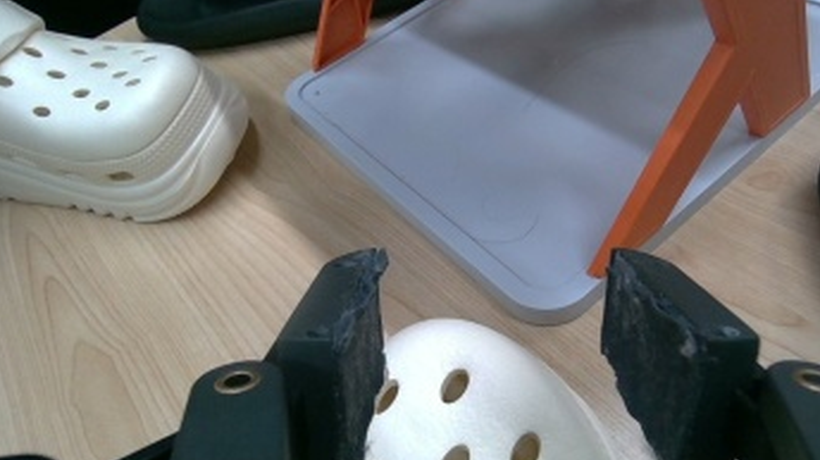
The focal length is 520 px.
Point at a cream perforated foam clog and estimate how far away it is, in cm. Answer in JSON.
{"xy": [96, 125], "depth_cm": 25.4}
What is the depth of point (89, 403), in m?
0.23
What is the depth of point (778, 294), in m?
0.20
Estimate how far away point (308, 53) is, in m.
0.37
